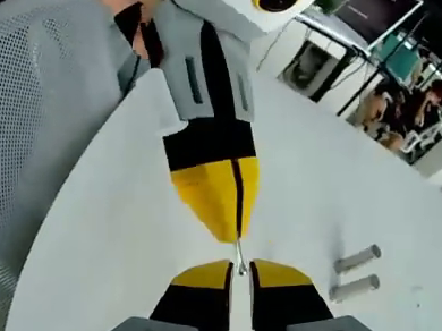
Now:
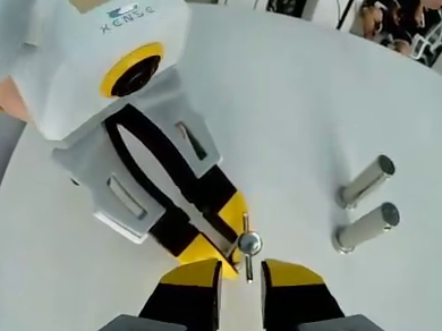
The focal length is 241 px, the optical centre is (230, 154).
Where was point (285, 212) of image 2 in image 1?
[302, 270]
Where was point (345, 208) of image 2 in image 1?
[338, 274]
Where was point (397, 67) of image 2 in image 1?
[391, 169]
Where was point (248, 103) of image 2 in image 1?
[287, 183]
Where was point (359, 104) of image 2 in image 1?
[358, 200]
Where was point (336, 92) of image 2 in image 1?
[344, 186]
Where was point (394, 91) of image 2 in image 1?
[385, 191]
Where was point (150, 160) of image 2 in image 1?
hidden
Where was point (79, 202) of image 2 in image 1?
[157, 231]
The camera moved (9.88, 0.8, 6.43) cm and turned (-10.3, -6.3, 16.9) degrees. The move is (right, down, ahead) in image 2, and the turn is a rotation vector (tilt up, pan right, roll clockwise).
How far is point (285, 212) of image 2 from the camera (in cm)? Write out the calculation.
In image 1: (302, 270)
Lens distortion: too large to triangulate
Estimated depth: about 19.6 cm
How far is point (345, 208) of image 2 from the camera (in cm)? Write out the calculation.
In image 1: (338, 274)
Lens distortion: too large to triangulate
Estimated depth: about 20.6 cm
